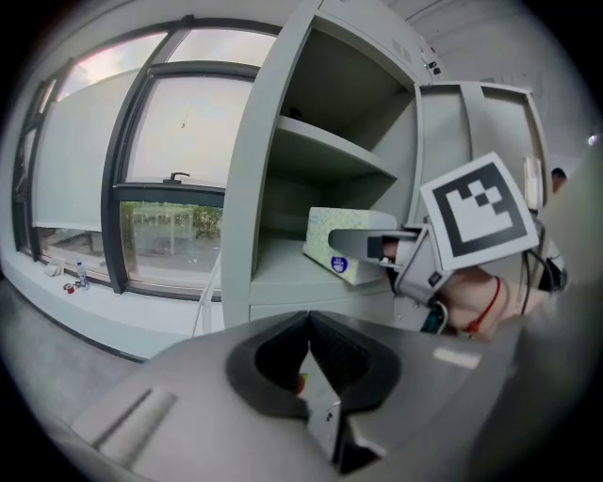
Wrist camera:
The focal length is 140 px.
Query: Is the point at (320, 194) farther from the camera than the point at (360, 184), or is it the other way around?
(A) the point at (360, 184)
(B) the point at (320, 194)
Result: B
Query: The point at (398, 174) is how far from the camera?
(A) 17.2 centimetres
(B) 25.0 centimetres
Result: B
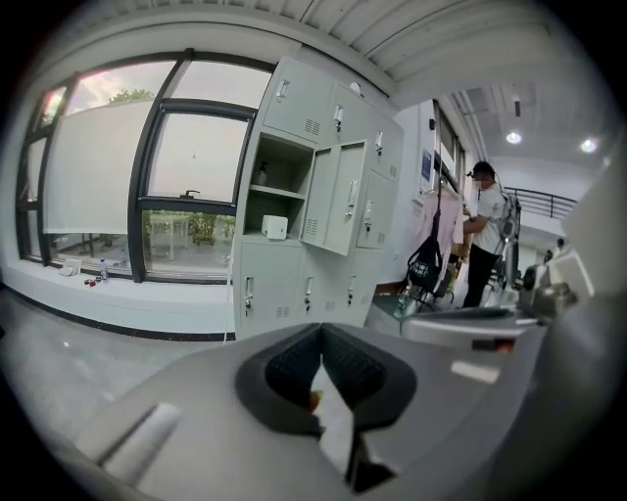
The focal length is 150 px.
Query: Is the point at (376, 315) farther from the camera than the point at (311, 192), or is it the other way around?
(A) the point at (311, 192)
(B) the point at (376, 315)
Result: B
Query: The point at (184, 282) is how far from the camera?
(A) 100.6 centimetres
(B) 203.6 centimetres
(C) 49.7 centimetres
Result: A
